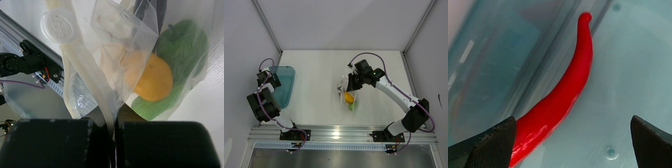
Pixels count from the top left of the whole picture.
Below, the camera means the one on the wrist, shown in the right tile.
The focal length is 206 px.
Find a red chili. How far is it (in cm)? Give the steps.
Location: (563, 95)
Endpoints: (513, 167), (591, 36)
Size in pixels = √((591 - 513)² + (167 - 36)²) = 152 px
True size ≈ 12.3 cm
Depth = focal length · true size / size in pixels = 206 · 12.3 / 152 = 16.7 cm
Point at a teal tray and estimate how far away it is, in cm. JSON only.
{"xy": [658, 75], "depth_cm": 18.1}
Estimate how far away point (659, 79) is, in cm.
18.1
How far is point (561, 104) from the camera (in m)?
0.160
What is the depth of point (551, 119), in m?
0.158
